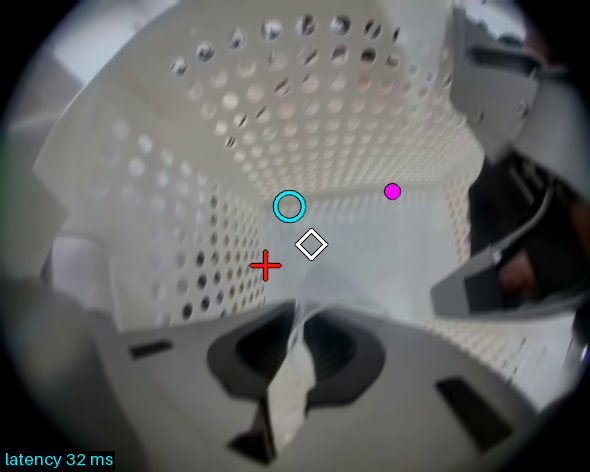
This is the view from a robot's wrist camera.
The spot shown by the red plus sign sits 8 inches from the camera.
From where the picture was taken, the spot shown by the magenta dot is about 7 inches away.
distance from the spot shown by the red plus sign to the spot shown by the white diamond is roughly 3 inches
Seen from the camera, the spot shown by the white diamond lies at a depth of 8 inches.
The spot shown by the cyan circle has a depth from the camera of 8 inches.
